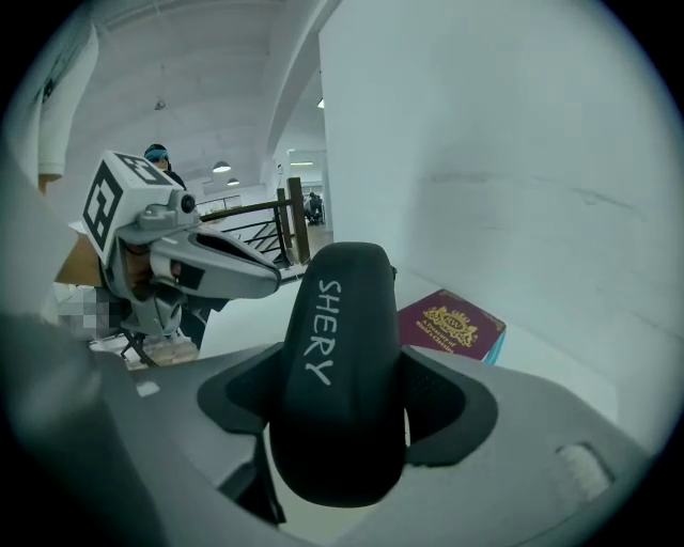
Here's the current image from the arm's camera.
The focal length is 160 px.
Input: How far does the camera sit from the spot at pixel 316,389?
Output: 0.071 m
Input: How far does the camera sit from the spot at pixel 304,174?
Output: 3.926 m
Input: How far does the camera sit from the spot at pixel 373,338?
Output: 0.088 m
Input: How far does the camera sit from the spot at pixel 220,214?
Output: 1.373 m
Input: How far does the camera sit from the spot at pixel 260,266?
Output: 0.125 m
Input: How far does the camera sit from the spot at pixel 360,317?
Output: 0.093 m
